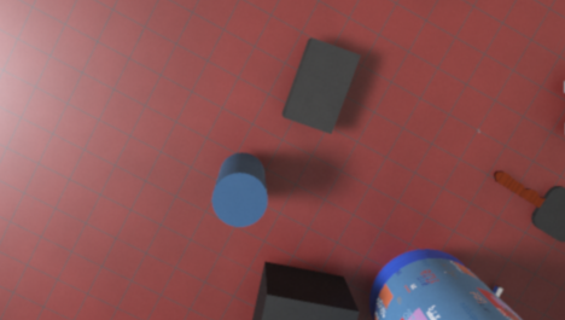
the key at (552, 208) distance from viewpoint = 304 mm
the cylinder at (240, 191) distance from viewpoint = 240 mm
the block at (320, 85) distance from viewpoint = 270 mm
